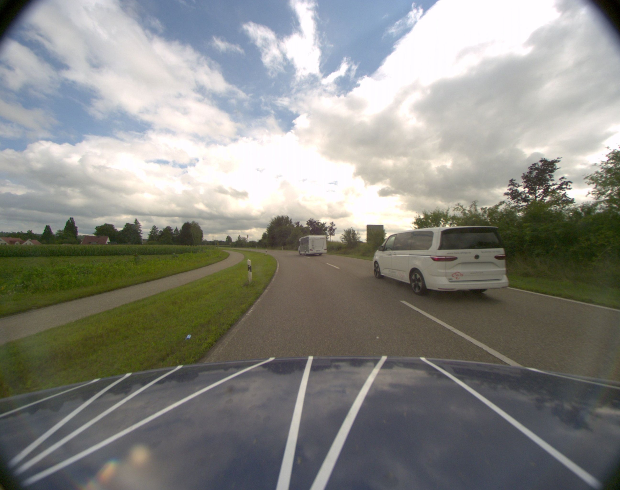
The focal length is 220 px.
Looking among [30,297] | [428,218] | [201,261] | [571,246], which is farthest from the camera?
[201,261]

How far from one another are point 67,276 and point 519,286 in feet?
50.6

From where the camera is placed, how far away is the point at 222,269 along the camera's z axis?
1671cm

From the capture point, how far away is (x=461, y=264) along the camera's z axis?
440 cm

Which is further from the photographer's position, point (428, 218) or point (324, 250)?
point (324, 250)

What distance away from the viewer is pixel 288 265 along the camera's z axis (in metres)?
17.9

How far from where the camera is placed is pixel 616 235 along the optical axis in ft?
23.4

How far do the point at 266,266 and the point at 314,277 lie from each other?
7540 mm

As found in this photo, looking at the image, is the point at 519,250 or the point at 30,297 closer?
the point at 519,250

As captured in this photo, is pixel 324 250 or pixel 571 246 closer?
pixel 571 246

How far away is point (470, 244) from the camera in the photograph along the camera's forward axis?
4.29 metres

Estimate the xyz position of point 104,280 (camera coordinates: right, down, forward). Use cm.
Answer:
(-1022, 161, 1078)

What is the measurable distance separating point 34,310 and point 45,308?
0.24m

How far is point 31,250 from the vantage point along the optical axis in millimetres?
42354

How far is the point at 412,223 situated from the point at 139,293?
680 inches

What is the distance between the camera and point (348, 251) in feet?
103

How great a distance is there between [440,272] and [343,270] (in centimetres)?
848

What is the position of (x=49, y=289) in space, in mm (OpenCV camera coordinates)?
(-10100, 1623, 8409)

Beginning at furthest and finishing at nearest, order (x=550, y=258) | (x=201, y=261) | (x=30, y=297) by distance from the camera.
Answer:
(x=201, y=261)
(x=30, y=297)
(x=550, y=258)

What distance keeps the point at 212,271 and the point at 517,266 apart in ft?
51.9

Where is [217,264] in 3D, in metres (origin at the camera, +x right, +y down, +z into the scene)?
(-9.19, 1.67, 21.26)

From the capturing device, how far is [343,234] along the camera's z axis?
32796 millimetres

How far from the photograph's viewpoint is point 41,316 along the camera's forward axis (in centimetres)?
605
